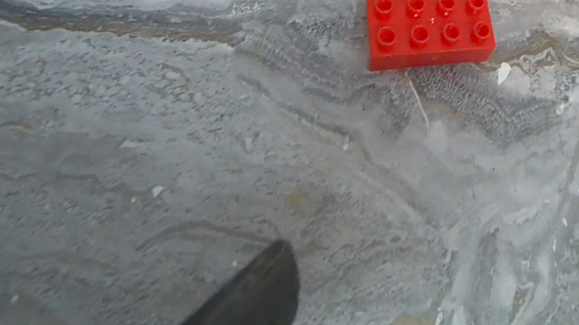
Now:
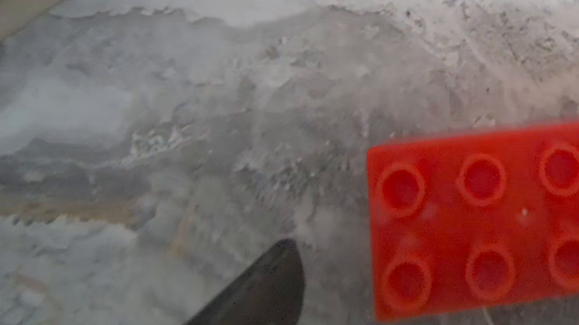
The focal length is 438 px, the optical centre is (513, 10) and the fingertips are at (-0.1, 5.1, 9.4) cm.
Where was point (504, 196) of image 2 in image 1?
[424, 10]
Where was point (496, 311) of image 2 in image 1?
[419, 74]
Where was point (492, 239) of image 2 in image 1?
[421, 24]
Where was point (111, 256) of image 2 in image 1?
[219, 57]
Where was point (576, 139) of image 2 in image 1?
out of view
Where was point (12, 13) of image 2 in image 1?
out of view
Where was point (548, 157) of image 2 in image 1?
[441, 0]
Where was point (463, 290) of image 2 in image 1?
[410, 41]
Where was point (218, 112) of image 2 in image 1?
out of view
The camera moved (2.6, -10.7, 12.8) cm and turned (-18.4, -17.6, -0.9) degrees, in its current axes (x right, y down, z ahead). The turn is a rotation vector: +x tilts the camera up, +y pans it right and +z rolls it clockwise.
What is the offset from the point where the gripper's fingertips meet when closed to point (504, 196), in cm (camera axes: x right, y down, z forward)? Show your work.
Same point in image 1: (424, 10)
Lens distortion: small
Corrected for the turn = (424, 10) rotated by (18.4, 17.6, 0.9) degrees = (561, -136)
Disparity in y = -136 - 196 = -332 px
Pixels from centre = -136 - 10 = -146 px
Depth = (focal length · move down - pixels from centre · move ahead) / disparity = (438 · (-10.7) - (-146) · 12.8) / (-332) = (-4686.6 - (-1868.8)) / (-332) = -2817.8 / (-332) = 8.5 cm
Right of the camera ≈ -0.2 cm
Down from the camera ≈ 3.4 cm
From the fingertips = (right, down, depth) - fingertips = (-0.2, 3.4, 8.5) - (-0.1, 5.1, 9.4) = (-0.1, -1.7, -0.9) cm
Would the fingertips close on that exact spot? no
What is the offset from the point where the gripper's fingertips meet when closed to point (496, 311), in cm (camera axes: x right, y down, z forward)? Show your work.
Same point in image 1: (419, 74)
Lens distortion: small
Corrected for the turn = (419, 74) rotated by (18.4, 17.6, 0.9) degrees = (556, -69)
Disparity in y = -69 - 311 = -380 px
Pixels from centre = -69 - 10 = -79 px
Depth = (focal length · move down - pixels from centre · move ahead) / disparity = (438 · (-10.7) - (-79) · 12.8) / (-380) = (-4686.6 - (-1011.2)) / (-380) = -3675.4 / (-380) = 9.7 cm
Right of the camera ≈ -0.4 cm
Down from the camera ≈ 6.2 cm
From the fingertips = (right, down, depth) - fingertips = (-0.4, 6.2, 9.7) - (-0.1, 5.1, 9.4) = (-0.3, 1.1, 0.3) cm
Would the fingertips close on that exact spot? maybe
